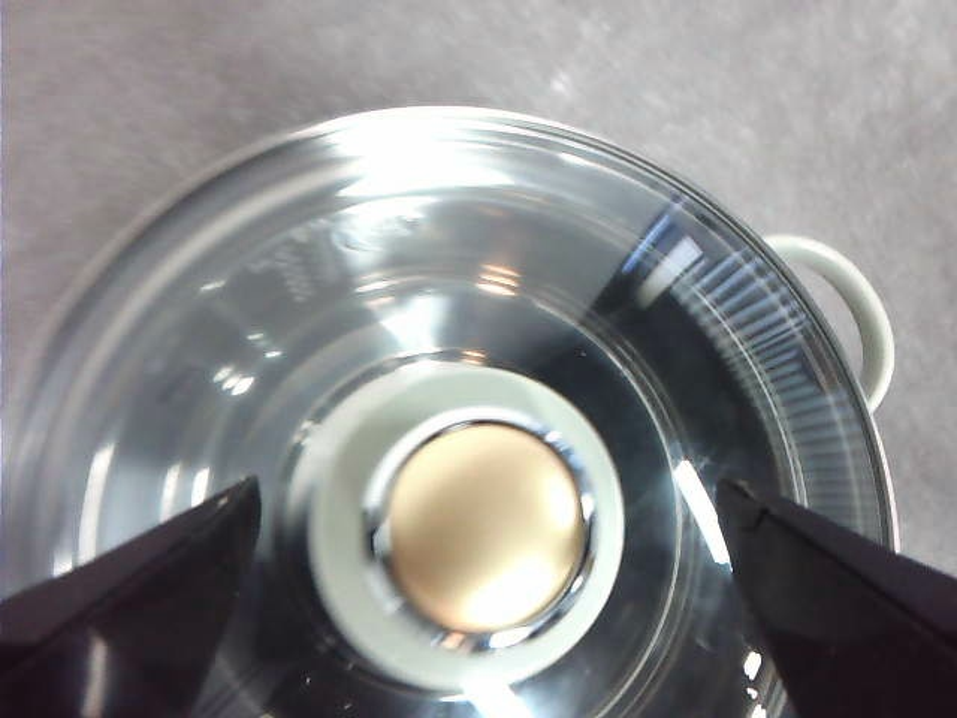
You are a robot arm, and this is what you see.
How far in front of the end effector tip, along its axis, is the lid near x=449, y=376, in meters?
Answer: 0.035 meters
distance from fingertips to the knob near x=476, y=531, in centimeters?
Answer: 0.8 centimeters
